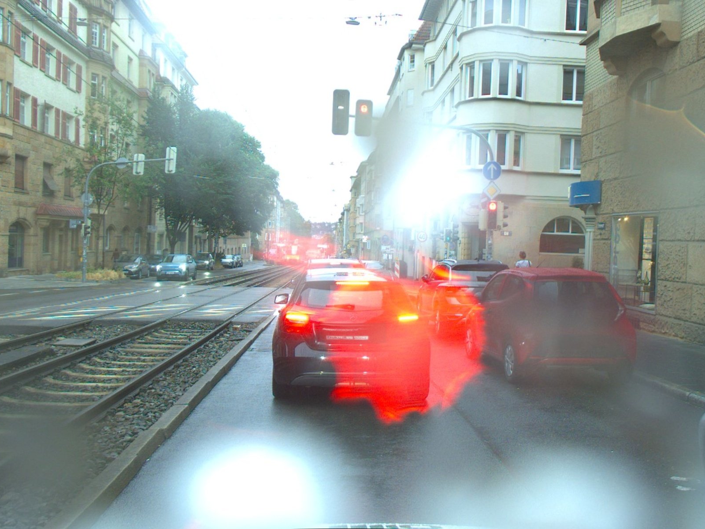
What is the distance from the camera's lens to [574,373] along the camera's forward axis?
29.9 ft

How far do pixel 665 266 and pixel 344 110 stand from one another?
35.1 ft

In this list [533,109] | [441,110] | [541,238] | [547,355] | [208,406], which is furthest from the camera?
[441,110]

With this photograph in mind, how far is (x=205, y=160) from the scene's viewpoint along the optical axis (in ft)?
183

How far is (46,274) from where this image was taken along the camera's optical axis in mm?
41271

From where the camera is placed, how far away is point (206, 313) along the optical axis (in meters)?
18.3

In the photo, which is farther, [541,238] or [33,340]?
[541,238]

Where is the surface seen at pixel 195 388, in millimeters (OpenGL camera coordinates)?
(-1735, -1308, -7872)

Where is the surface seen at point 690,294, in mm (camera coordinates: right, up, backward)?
(6455, -550, -13615)

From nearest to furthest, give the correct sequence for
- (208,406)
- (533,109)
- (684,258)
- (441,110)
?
(208,406), (684,258), (533,109), (441,110)

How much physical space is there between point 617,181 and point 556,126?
18183mm

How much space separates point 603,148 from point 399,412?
42.2 feet

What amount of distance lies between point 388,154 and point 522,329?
6486cm

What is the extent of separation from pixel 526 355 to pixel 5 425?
19.7 feet

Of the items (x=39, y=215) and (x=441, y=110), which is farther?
(x=441, y=110)

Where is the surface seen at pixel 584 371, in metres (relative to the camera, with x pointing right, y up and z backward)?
(2.94, -1.29, -9.04)

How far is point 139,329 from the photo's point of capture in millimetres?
15824

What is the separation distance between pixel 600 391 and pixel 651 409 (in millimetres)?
1353

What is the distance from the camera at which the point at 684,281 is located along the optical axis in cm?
1388

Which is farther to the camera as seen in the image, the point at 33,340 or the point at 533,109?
the point at 533,109

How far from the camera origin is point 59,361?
9846 millimetres

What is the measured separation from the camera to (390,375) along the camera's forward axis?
7513 millimetres

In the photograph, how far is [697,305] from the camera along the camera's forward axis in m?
13.4
